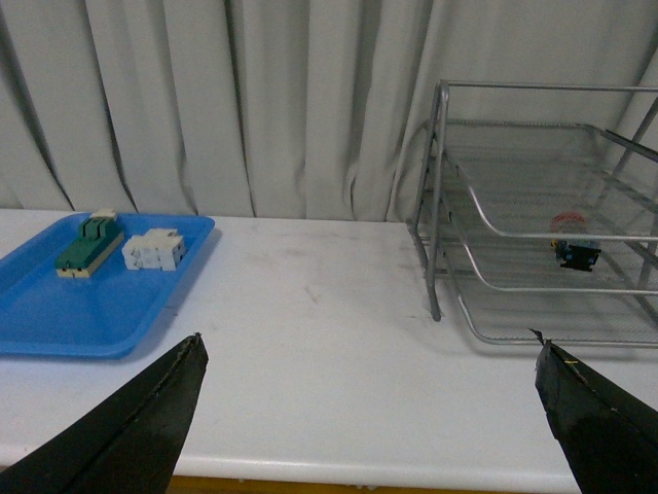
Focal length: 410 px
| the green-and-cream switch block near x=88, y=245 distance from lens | 62 centimeters |
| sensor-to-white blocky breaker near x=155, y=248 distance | 60 centimeters |
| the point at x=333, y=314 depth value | 52 centimeters |
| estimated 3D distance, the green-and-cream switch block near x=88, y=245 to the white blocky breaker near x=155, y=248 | 11 centimeters |
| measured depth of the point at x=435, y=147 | 64 centimeters |
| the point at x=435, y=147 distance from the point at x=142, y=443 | 64 centimeters |
